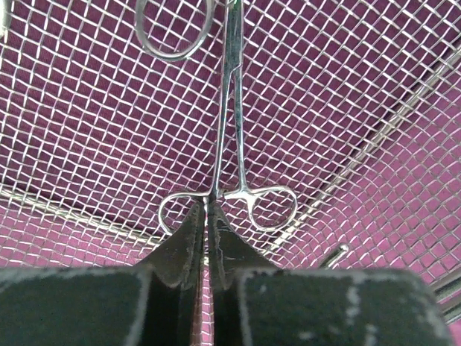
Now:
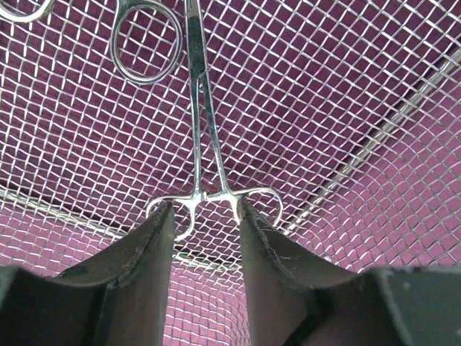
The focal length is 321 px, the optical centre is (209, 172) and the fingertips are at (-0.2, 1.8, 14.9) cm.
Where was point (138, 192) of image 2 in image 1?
[146, 183]
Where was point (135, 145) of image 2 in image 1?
[144, 132]
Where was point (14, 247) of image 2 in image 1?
[10, 248]
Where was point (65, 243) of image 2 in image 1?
[65, 242]
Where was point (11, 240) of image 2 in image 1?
[7, 240]
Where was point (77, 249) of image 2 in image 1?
[77, 248]
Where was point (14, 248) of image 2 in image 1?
[10, 249]
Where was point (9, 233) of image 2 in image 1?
[4, 232]
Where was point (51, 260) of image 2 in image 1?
[51, 261]
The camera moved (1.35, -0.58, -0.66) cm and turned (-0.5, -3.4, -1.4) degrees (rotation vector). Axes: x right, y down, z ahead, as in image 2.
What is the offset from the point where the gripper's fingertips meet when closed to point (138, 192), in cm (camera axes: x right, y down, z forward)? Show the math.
Match in image 1: (146, 183)
Lens distortion: small
With the camera's turn undone = (146, 183) rotated by (0.5, 3.4, 1.4) degrees = (165, 179)
Parallax in x = 165 - 138 = 27 px
Pixels from centre = 165 - 209 = -44 px
Depth = (focal length * move right - pixels from centre * move ahead) / parallax = (321 * 1.35 - (-44) * (-0.66)) / 27 = (433.35 - 29.04) / 27 = 404.31 / 27 = 15.0 cm
Right of the camera = (x - centre x) * depth / focal length = (138 - 209) * 15.0 / 321 = -3.3 cm
Down from the camera = (y - centre y) * depth / focal length = (192 - 172) * 15.0 / 321 = 0.9 cm
From the fingertips = (right, down, depth) - fingertips = (-3.3, 0.9, 15.0) - (-0.2, 1.8, 14.9) = (-3.1, -0.9, 0.1) cm
Between the fingers? maybe
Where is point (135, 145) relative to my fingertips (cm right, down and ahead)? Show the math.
Match in image 1: (144, 132)
Lens distortion: small
With the camera's turn undone = (144, 132) rotated by (0.5, 3.4, 1.4) degrees = (165, 128)
Parallax in x = 165 - 135 = 30 px
Pixels from centre = 165 - 209 = -44 px
Depth = (focal length * move right - pixels from centre * move ahead) / parallax = (321 * 1.35 - (-44) * (-0.66)) / 30 = (433.35 - 29.04) / 30 = 404.31 / 30 = 13.5 cm
Right of the camera = (x - centre x) * depth / focal length = (135 - 209) * 13.5 / 321 = -3.1 cm
Down from the camera = (y - centre y) * depth / focal length = (145 - 172) * 13.5 / 321 = -1.1 cm
From the fingertips = (right, down, depth) - fingertips = (-3.1, -1.1, 13.5) - (-0.2, 1.8, 14.9) = (-2.9, -2.9, -1.4) cm
Between the fingers? no
